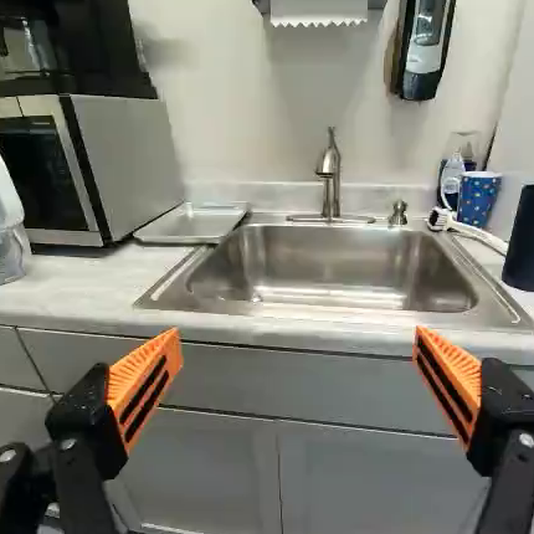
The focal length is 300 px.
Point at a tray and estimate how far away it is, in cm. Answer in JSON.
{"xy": [190, 224], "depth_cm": 84.8}
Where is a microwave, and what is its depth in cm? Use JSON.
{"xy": [91, 163], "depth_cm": 58.2}
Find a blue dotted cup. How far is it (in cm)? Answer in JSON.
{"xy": [479, 186], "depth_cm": 71.4}
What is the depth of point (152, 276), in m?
0.58
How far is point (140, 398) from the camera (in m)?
0.14
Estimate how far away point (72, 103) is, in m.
0.53
